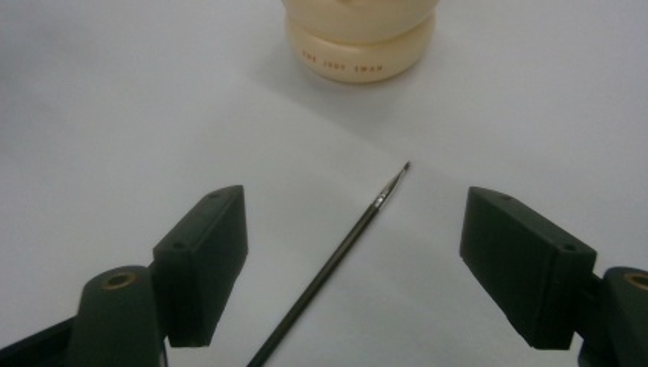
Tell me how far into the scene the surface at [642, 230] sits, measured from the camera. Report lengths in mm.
176 millimeters.
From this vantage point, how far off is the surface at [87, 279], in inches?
7.0 inches.
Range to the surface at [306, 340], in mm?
159 millimeters.
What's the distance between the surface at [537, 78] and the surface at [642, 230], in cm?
11.3 centimeters.
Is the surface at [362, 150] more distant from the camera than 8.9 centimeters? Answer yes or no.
Yes.
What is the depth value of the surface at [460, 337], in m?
0.156 meters.
